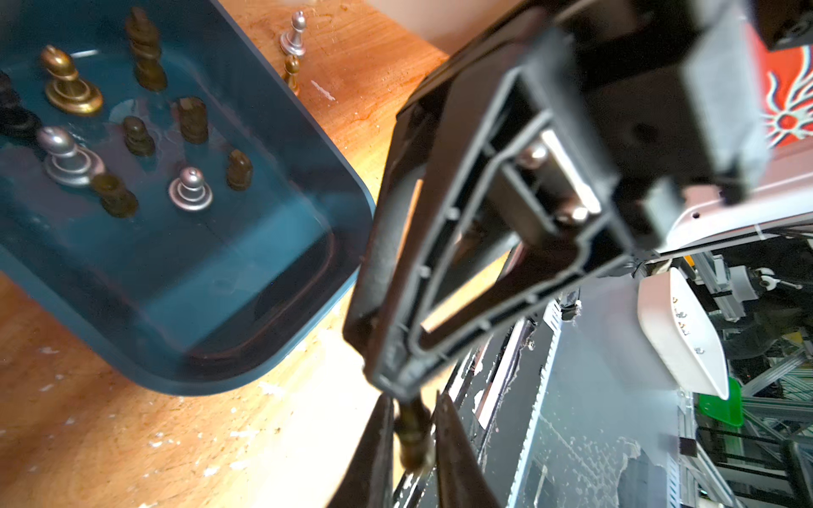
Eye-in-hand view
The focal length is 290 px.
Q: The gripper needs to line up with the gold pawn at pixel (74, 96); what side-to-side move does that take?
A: 21.2 centimetres left
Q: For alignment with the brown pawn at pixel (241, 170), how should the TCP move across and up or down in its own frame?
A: 12.3 centimetres left, then 4.0 centimetres up
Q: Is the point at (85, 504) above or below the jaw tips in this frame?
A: below
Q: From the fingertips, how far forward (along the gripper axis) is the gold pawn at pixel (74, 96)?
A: 13.7 centimetres
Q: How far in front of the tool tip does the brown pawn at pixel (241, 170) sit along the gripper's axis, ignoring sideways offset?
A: 14.6 centimetres
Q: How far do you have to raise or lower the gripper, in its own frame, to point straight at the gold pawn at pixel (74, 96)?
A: 8.6 centimetres up
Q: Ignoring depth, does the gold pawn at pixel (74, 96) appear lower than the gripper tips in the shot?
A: no
